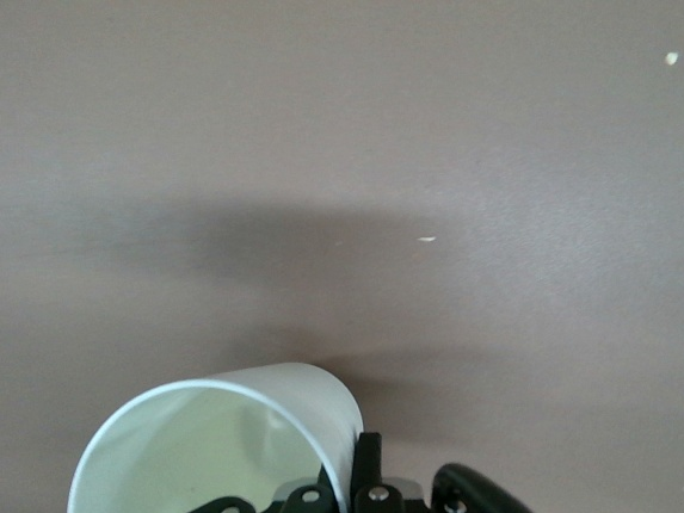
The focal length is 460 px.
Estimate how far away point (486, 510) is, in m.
0.107
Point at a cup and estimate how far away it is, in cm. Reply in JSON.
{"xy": [245, 432], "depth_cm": 19.2}
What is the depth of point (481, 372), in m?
0.209
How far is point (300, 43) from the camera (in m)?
0.199
